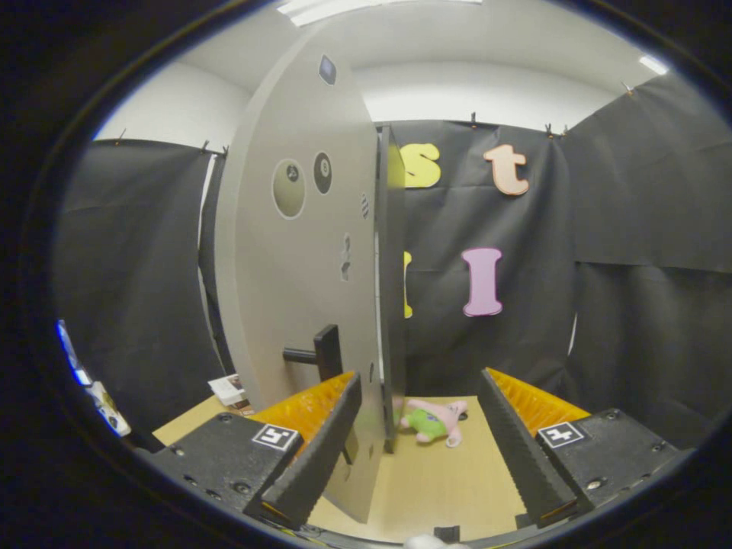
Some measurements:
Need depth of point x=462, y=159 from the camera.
86.0 cm.
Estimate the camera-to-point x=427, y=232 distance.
92.8 cm.
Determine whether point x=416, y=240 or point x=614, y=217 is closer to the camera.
Point x=614, y=217.
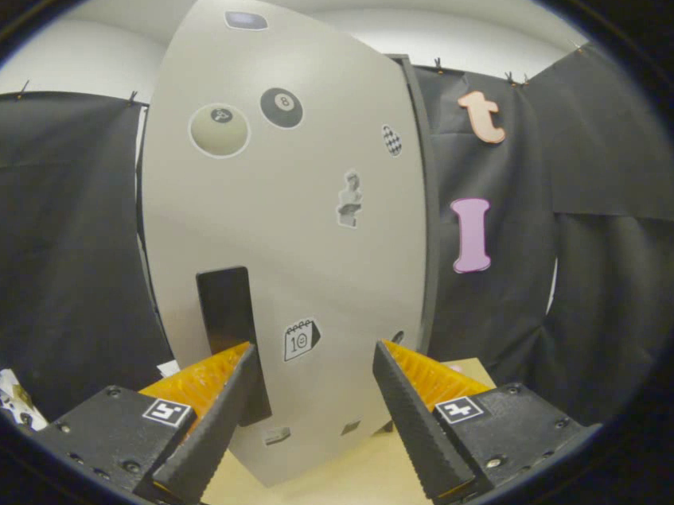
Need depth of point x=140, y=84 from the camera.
70.2 cm.
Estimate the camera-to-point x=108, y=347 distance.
64.8 cm.
